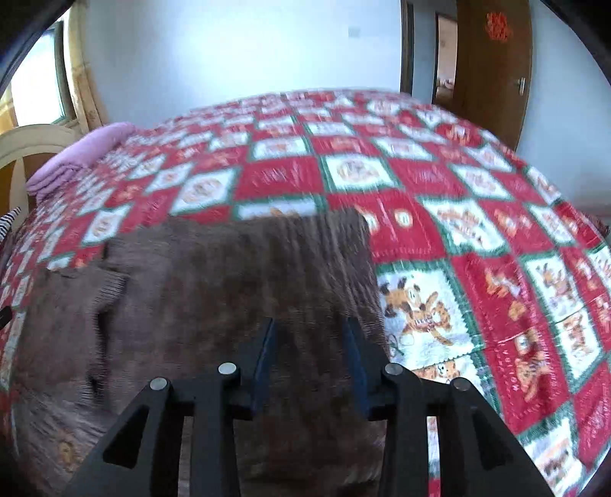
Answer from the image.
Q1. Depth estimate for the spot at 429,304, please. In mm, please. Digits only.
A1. 147

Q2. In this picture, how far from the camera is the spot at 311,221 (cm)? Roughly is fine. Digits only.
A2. 17

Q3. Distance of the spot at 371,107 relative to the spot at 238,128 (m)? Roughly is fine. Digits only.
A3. 0.36

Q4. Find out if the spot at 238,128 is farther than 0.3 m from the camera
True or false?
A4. true

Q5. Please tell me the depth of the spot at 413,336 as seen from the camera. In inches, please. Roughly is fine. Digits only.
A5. 5

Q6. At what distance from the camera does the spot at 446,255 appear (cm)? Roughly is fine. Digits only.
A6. 17

